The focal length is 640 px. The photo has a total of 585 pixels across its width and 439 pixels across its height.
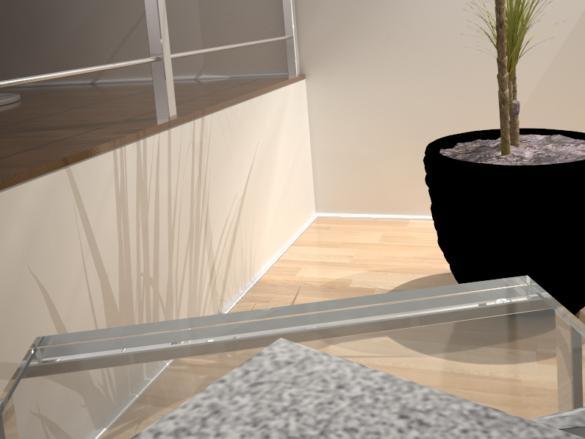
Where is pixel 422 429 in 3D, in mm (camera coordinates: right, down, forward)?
(41, 65, 217)

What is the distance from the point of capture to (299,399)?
24cm

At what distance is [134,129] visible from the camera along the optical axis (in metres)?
1.14

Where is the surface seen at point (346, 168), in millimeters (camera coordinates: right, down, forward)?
(166, -155, 1982)

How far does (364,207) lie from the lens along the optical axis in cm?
200

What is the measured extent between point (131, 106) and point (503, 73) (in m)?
0.82

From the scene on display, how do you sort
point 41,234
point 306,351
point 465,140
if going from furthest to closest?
1. point 465,140
2. point 41,234
3. point 306,351

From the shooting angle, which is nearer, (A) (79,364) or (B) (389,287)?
(A) (79,364)

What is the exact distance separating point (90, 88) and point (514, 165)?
139 cm

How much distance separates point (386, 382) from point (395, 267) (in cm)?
140

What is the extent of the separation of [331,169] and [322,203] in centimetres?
11

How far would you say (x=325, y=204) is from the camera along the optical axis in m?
2.04

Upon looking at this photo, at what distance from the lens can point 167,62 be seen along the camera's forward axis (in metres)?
1.21

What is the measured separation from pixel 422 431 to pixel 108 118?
1.20m

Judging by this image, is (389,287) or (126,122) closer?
(126,122)

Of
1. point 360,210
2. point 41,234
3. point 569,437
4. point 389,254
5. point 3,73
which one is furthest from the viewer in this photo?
point 3,73

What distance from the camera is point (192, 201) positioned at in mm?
1307

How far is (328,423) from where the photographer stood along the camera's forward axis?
8.8 inches

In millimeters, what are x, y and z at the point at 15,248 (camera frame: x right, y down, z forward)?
(-361, 35, 869)

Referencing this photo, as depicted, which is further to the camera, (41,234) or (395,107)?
(395,107)

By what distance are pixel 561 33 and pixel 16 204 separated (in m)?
1.42

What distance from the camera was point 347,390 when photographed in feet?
0.79

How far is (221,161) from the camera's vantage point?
1422 mm
